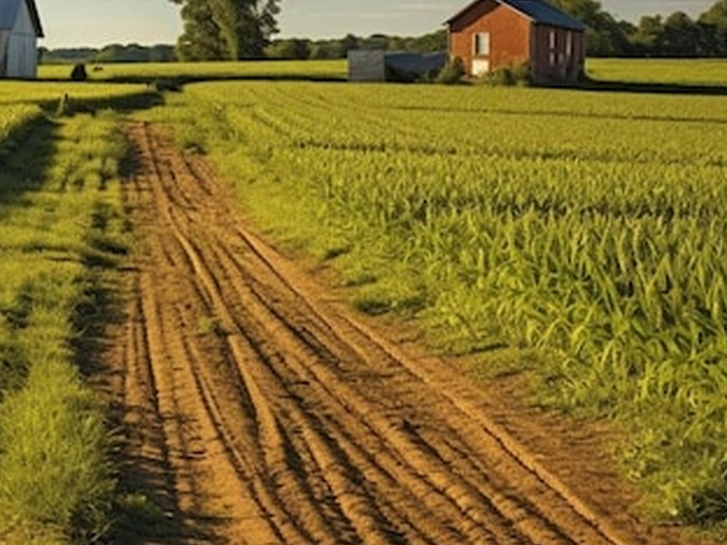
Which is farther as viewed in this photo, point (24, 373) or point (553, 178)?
point (553, 178)

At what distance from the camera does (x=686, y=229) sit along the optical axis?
1354 cm

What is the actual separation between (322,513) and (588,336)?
3.81m

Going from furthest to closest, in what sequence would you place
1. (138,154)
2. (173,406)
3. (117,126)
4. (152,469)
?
(117,126) > (138,154) > (173,406) > (152,469)

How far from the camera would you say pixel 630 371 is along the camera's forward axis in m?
10.5

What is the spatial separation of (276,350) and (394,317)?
2.05m

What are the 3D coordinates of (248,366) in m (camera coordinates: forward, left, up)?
(11.17, 0.97, -0.80)

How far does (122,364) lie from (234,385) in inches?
46.2

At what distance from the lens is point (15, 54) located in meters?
77.9

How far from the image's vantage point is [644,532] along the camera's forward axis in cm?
759

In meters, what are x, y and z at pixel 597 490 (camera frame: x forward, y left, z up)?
(8.30, -1.41, -1.32)

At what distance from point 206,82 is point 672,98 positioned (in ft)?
88.7

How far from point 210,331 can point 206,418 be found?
3034 millimetres

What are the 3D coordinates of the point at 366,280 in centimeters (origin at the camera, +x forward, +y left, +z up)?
(1550, -3, -9)

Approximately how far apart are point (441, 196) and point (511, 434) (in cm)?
887

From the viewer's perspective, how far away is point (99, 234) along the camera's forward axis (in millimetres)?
18266

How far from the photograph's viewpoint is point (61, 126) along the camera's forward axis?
40458mm

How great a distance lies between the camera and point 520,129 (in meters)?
39.9

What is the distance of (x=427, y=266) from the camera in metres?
14.6

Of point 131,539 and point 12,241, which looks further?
point 12,241

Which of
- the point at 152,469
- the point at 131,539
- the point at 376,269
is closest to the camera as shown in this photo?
the point at 131,539

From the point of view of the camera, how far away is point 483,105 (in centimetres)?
5639

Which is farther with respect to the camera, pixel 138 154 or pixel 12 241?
pixel 138 154
